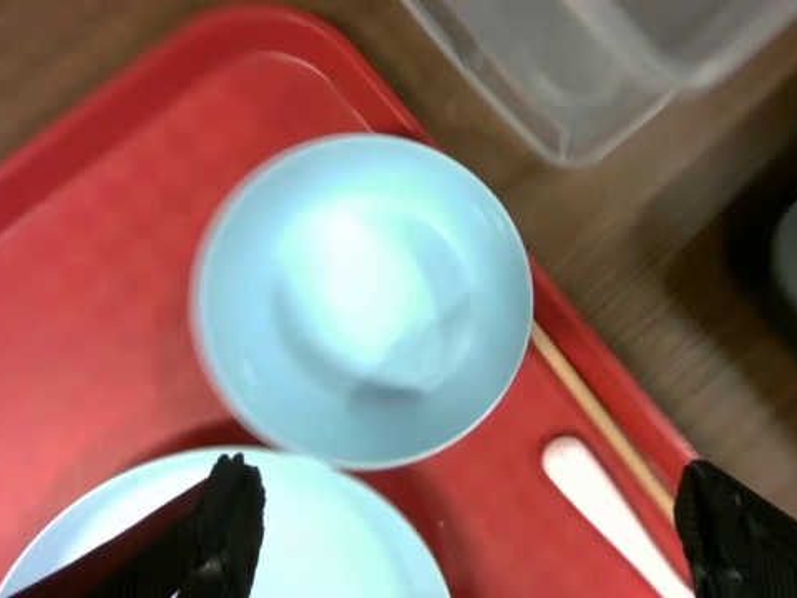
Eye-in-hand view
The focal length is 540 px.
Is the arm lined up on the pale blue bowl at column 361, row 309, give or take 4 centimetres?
No

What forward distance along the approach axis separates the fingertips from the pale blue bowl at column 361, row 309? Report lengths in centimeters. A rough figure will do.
13 centimetres

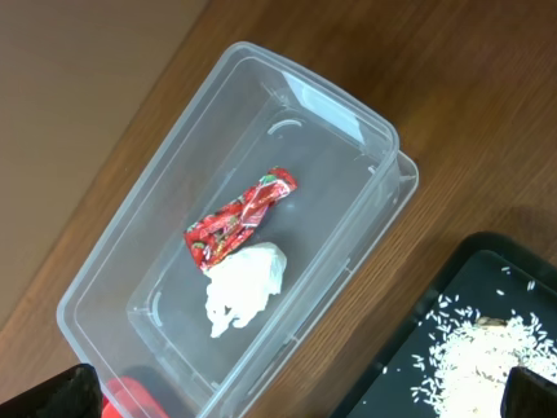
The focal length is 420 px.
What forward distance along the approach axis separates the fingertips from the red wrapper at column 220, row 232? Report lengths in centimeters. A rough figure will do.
32 centimetres

